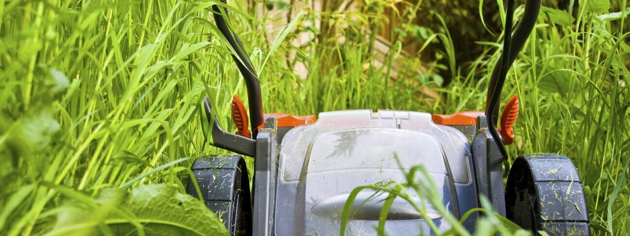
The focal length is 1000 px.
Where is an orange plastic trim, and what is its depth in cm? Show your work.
Location: (292, 119)
Endpoints: (265, 114), (316, 120)
Size in the image = √((316 − 265)² + (120 − 114)²) = 51 px
True size ≈ 5.5 cm
Distance from the camera = focal length × true size ÷ size in the image = 1000 × 5.5 ÷ 51 = 107.8 cm
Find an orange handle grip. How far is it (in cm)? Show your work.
Location: (509, 119)
Endpoints: (505, 144), (514, 94)
Size in the image = √((514 − 505)² + (144 − 94)²) = 51 px
True size ≈ 5.1 cm
Distance from the camera = focal length × true size ÷ size in the image = 1000 × 5.1 ÷ 51 = 100.0 cm
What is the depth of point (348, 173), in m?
0.98
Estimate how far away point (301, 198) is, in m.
0.95
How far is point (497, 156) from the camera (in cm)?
94.0
